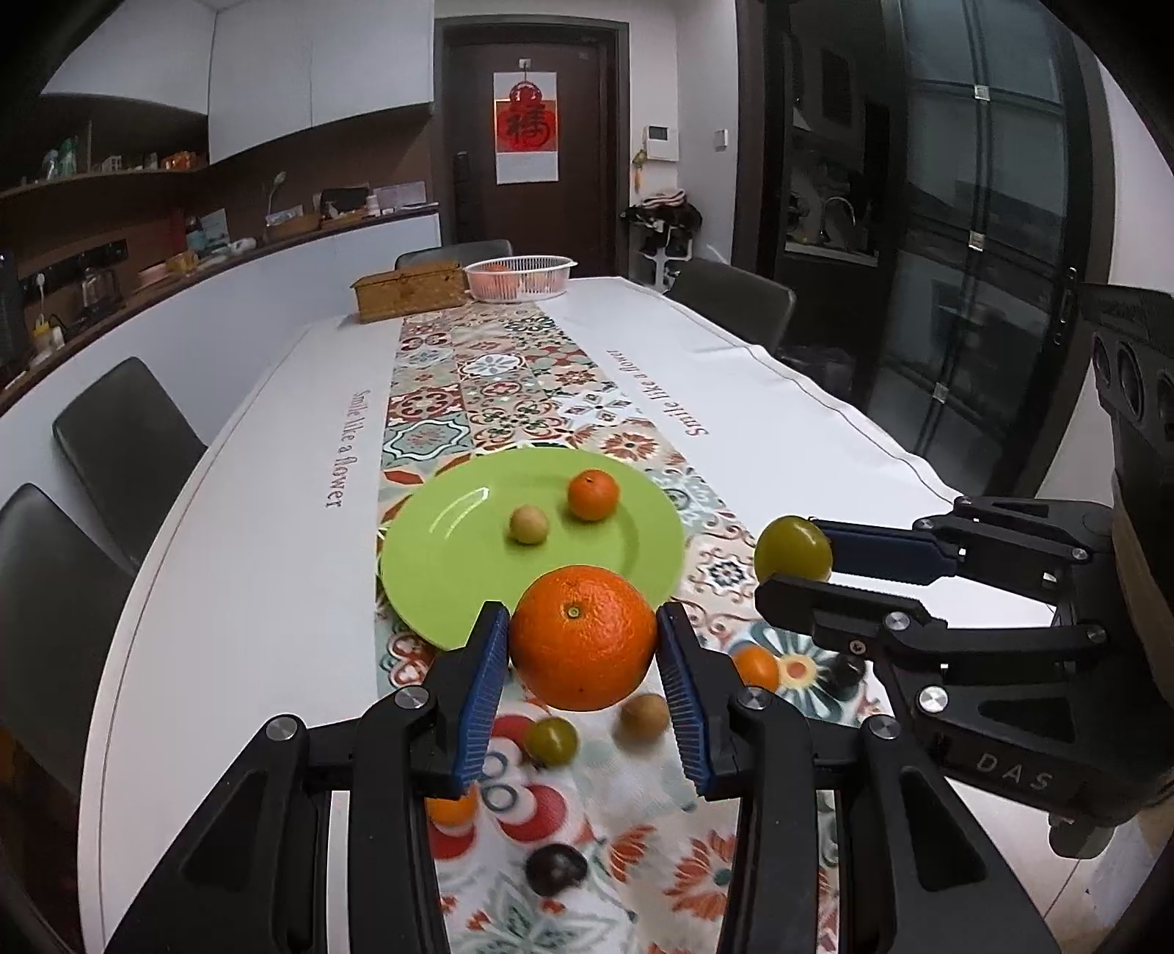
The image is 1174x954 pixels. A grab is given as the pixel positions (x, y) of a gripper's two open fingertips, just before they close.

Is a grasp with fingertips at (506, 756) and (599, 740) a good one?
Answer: Yes

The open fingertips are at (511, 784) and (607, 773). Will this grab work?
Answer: No

